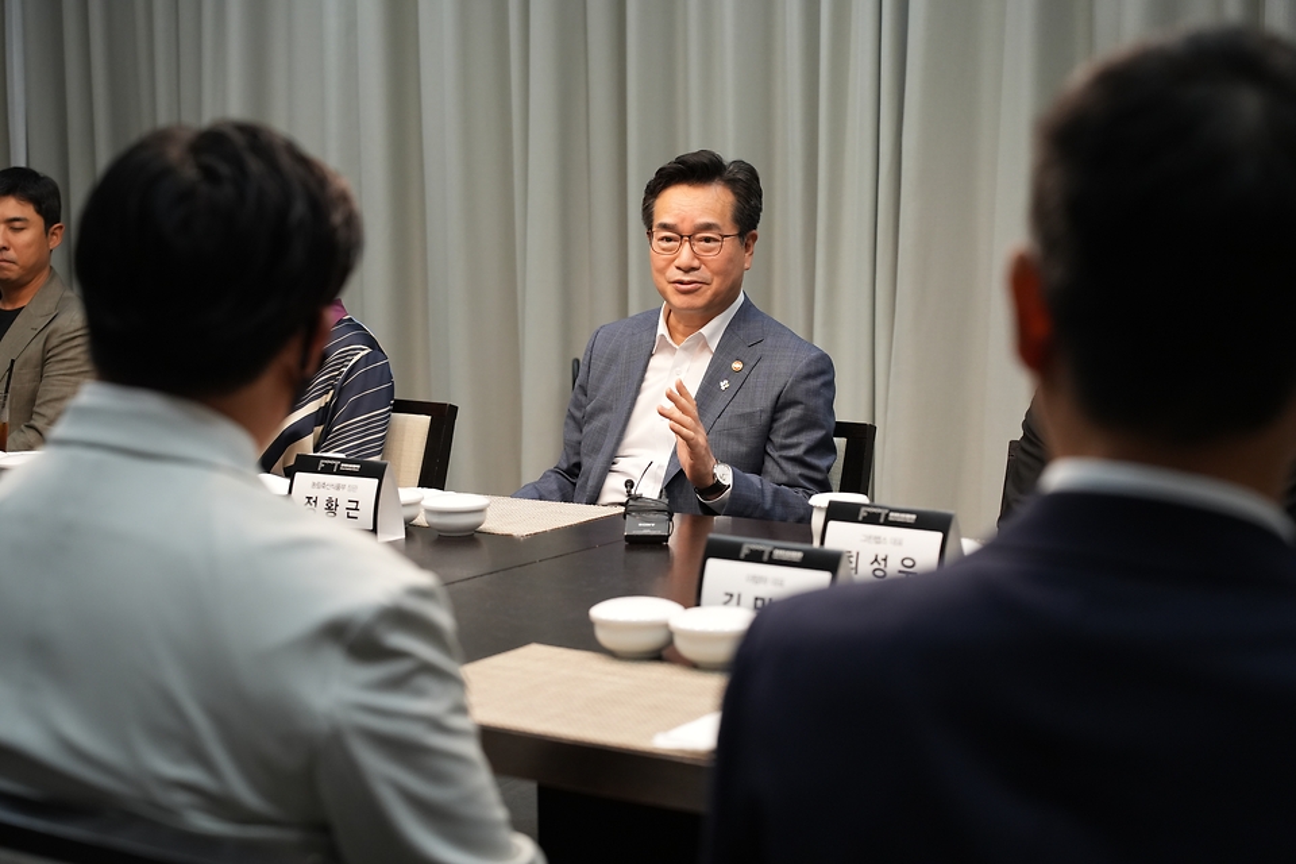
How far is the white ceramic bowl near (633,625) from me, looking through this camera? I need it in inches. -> It's 87.5 inches away.
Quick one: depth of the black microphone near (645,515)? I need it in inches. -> 112.3 inches, roughly.
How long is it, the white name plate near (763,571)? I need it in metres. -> It comes to about 0.165 metres.
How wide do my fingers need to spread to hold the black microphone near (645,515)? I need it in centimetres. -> 6.5 centimetres wide.
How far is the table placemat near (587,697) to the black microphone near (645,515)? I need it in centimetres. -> The distance is about 75.4 centimetres.
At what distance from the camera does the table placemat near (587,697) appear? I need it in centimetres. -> It's about 211.7 centimetres away.
